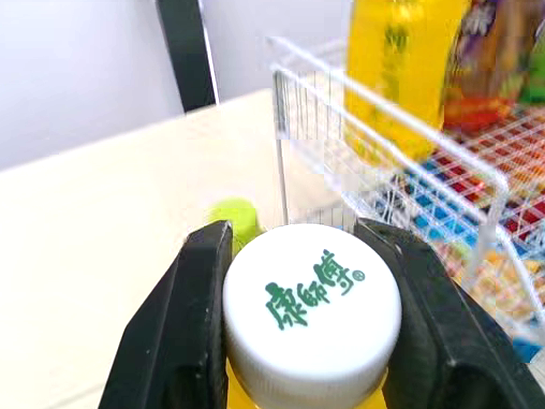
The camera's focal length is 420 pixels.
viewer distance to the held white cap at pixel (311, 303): 7.2 cm.
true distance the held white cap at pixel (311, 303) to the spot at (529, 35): 27.1 cm.
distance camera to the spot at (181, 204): 50.8 cm.
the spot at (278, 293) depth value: 7.3 cm.
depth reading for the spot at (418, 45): 21.6 cm.
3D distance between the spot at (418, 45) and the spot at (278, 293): 18.8 cm.
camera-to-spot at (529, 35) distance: 26.1 cm.
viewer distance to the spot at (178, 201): 51.4 cm.
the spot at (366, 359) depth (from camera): 6.7 cm.
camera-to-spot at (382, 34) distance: 22.2 cm.
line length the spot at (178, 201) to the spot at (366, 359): 46.6 cm.
